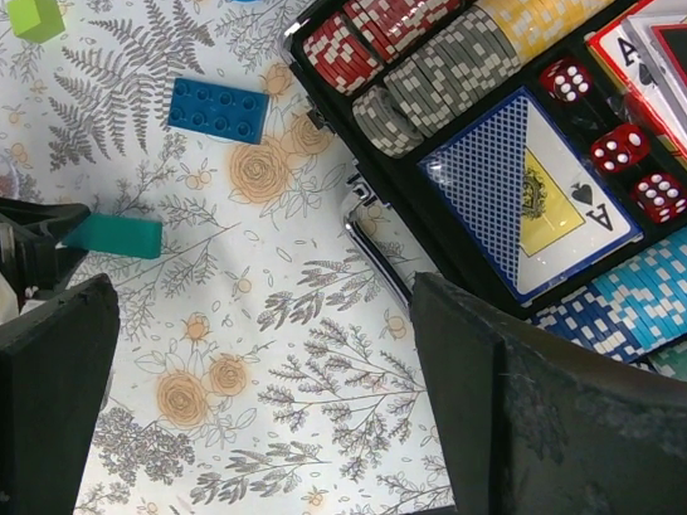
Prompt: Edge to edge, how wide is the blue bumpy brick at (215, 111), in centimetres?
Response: About 3.1 centimetres

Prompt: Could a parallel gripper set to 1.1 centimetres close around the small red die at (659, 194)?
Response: No

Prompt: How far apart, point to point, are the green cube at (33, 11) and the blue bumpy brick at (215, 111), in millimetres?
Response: About 147 millimetres

